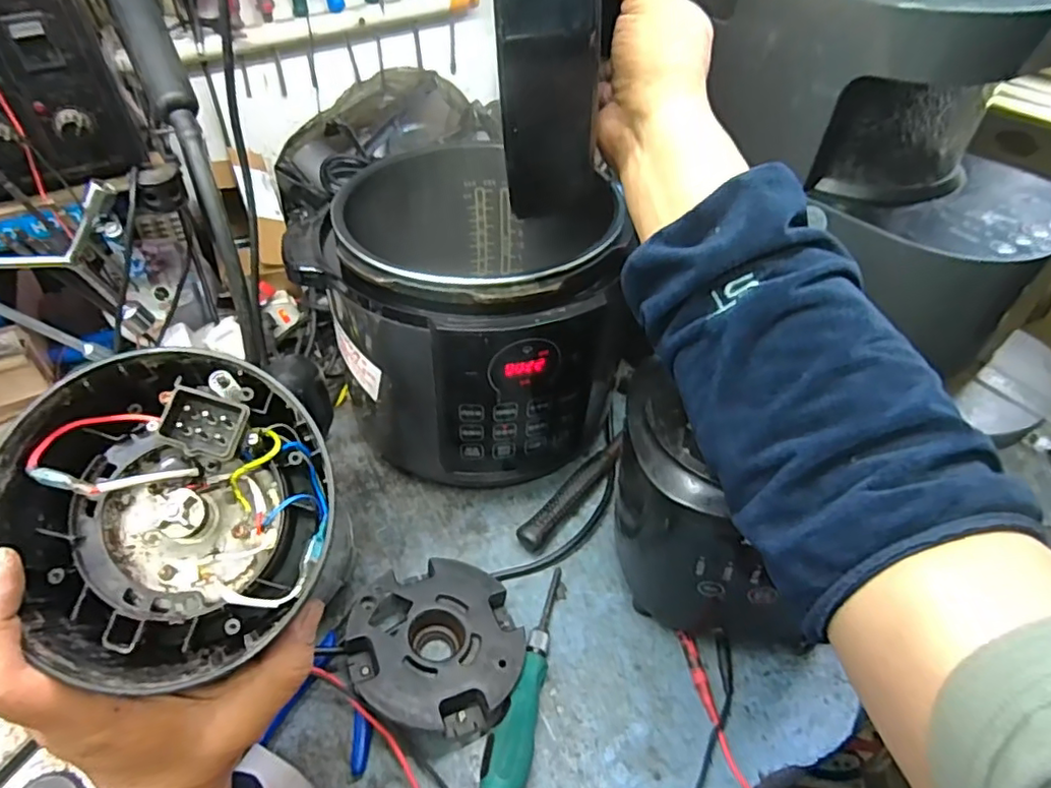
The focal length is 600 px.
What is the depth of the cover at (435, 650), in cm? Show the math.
Endpoints: (435, 557), (435, 737)
True span ≈ 13.6 cm
Span in pixels = 737 - 557 = 180 px
Depth = focal length * true span / span in pixels = 600 * 13.6 / 180 = 45.3 cm
